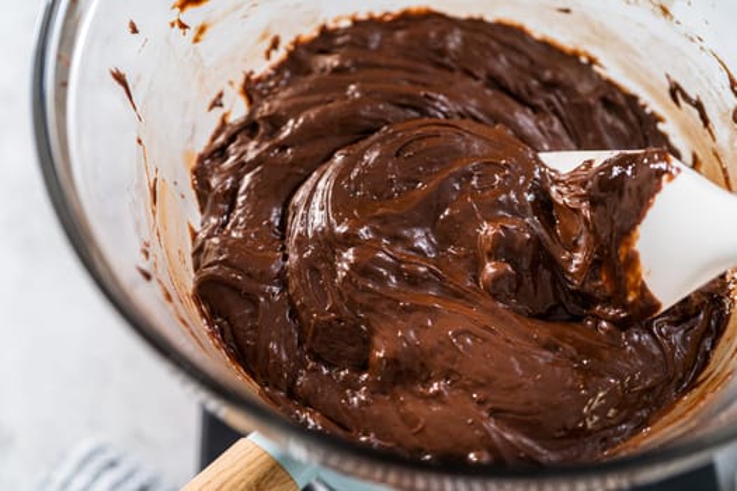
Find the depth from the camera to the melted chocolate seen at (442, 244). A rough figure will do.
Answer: The z-distance from the camera to the melted chocolate seen at (442, 244) is 40 centimeters.
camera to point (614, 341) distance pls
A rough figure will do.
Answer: Relative to the camera, point (614, 341) sits at a depth of 39 centimeters.
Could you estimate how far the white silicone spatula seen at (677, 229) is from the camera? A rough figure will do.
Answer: The white silicone spatula seen at (677, 229) sits 39 centimeters from the camera.
